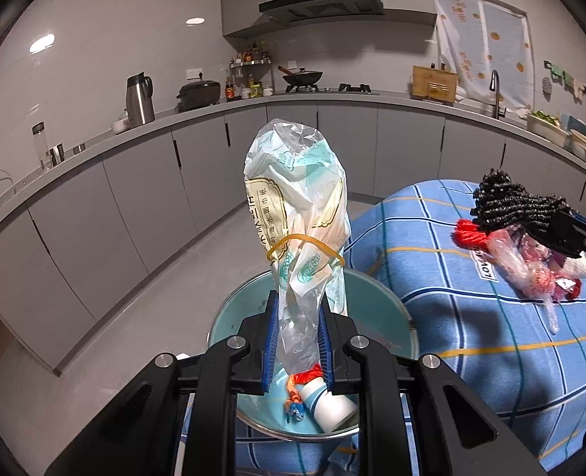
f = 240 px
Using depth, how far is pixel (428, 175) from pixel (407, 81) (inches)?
Around 33.7 in
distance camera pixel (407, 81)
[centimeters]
Around 142.6 cm
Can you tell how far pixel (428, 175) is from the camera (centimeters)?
Around 130.3 cm
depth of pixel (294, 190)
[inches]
Around 5.3 in
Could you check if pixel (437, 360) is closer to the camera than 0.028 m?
No
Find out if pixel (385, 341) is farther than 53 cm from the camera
No
